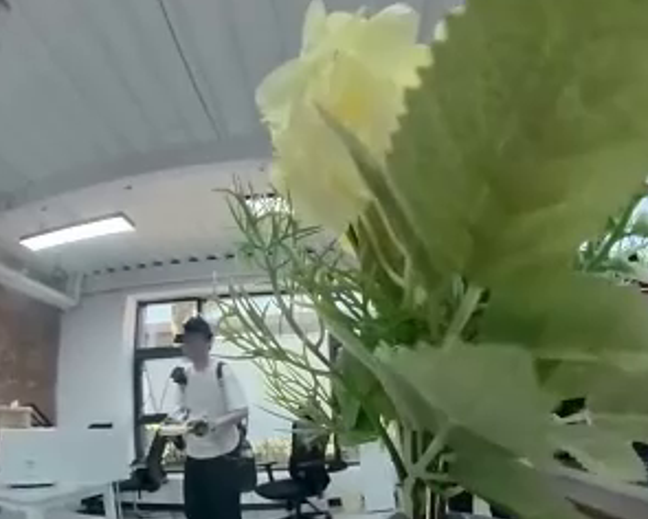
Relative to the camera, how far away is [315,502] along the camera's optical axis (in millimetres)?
2658

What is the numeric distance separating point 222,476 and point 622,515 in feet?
8.87

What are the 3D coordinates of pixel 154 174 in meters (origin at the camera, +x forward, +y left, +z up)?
(2.435, 1.200, 0.621)

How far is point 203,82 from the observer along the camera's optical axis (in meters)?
2.03

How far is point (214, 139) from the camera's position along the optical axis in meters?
2.45

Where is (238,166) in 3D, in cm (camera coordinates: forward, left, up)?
(238.5, 58.7, 63.6)

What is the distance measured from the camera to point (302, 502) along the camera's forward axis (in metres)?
2.55

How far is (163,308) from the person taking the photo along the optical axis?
4462 mm

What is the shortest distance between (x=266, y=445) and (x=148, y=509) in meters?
1.65

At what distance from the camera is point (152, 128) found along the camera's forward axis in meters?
2.33

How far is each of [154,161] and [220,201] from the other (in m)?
0.77

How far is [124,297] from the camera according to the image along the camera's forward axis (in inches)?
172.44

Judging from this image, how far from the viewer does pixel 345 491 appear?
114.93 inches

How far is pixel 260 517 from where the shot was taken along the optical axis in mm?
2750

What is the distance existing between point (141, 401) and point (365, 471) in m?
3.09

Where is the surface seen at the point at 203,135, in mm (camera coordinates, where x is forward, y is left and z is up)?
(2415, 851, 869)
